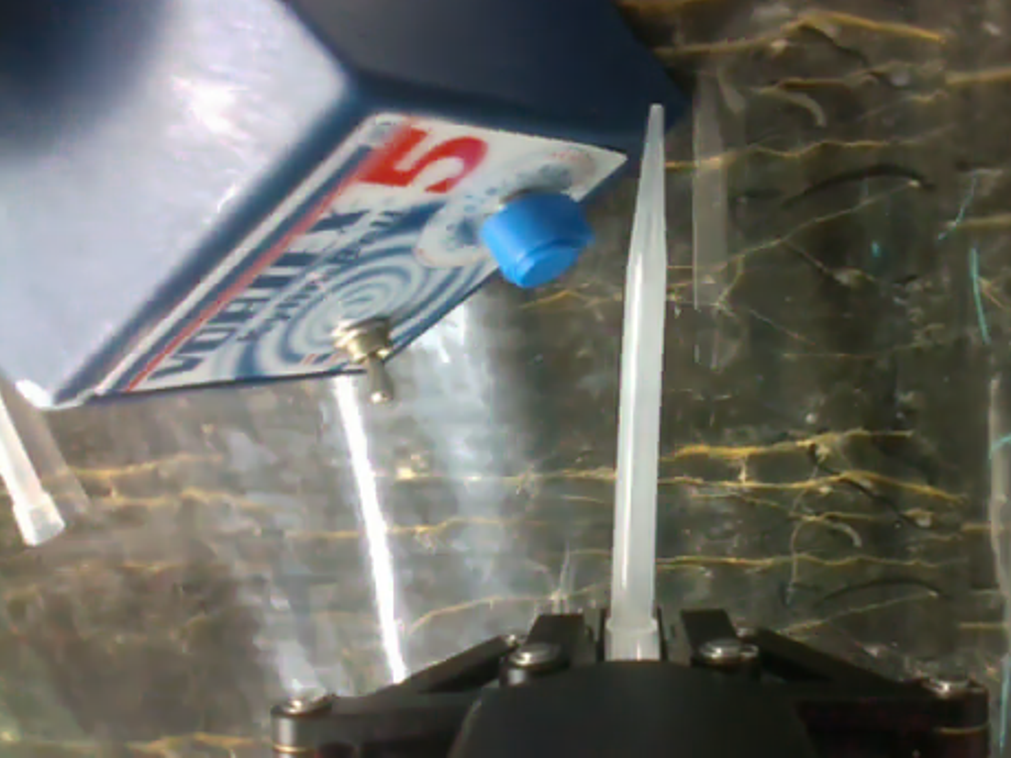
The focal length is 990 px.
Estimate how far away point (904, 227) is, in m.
0.293
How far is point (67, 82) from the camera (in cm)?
17.7
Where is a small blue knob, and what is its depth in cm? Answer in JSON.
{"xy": [535, 233], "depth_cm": 23.2}
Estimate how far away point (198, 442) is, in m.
0.388
